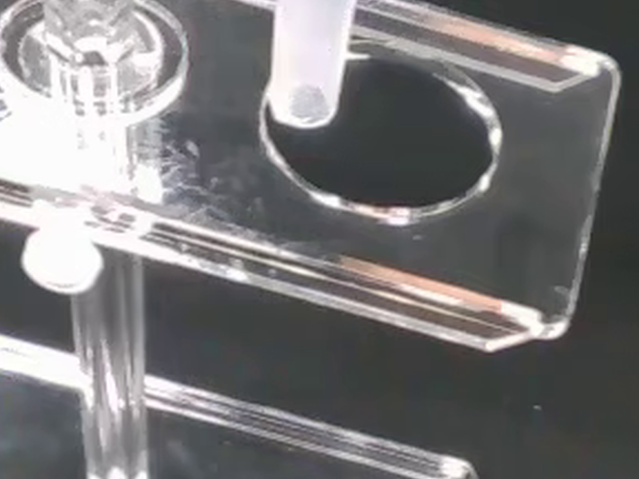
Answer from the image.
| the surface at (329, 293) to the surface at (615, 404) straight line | 23.6 centimeters |
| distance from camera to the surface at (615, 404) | 45.1 centimeters |
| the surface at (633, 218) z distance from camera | 50.8 centimeters |
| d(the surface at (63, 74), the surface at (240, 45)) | 3.4 centimeters |
